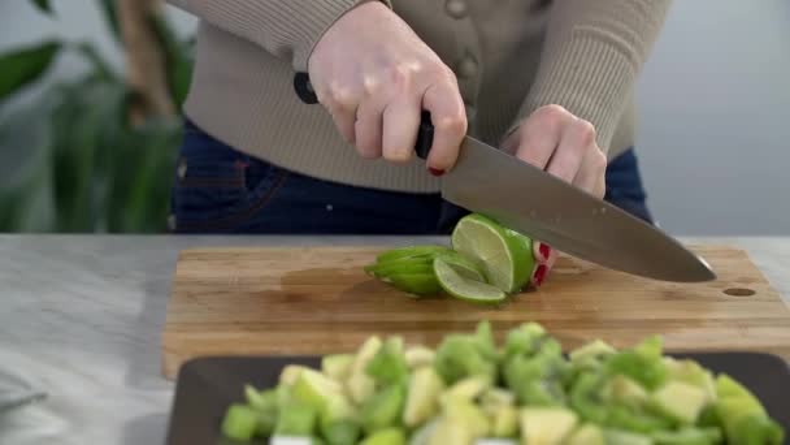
[INFO] viewer distance to the knife at pixel [551, 210] (centimeters): 114.1
[INFO] farther one between the black knife handle at pixel [421, 130] and the blue jeans at pixel [318, 201]: blue jeans
[INFO] depth at the lime at pixel [495, 251] (centimeters): 118.1
[INFO] the blue jeans at pixel [318, 201] → the black knife handle at pixel [421, 130] length (centimeters): 20.8
